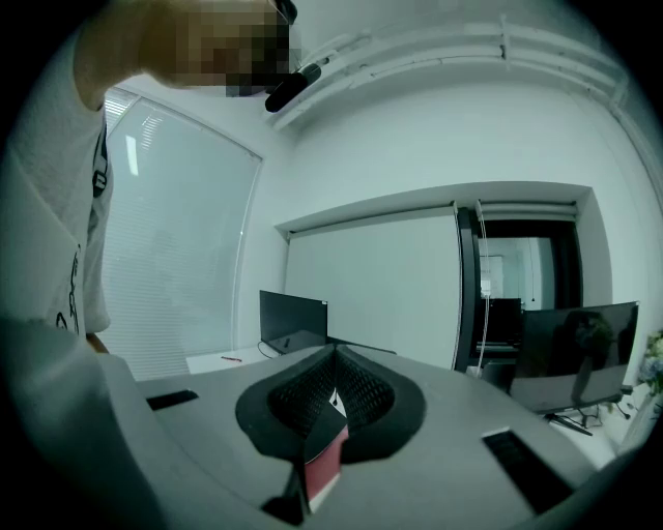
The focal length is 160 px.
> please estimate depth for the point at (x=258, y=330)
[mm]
1238 millimeters.
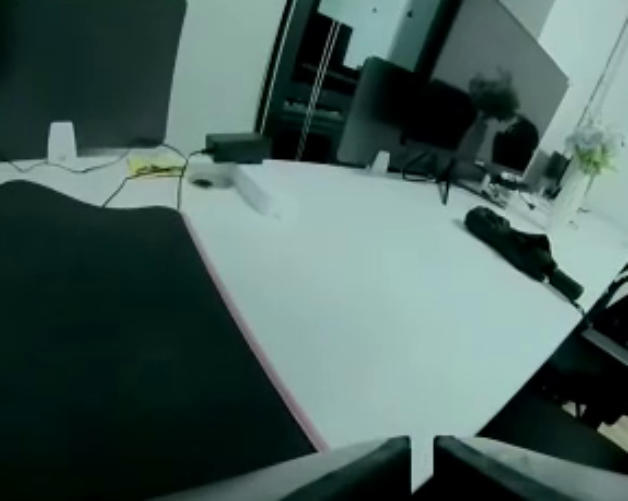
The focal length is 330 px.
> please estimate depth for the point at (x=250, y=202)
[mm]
503 millimeters.
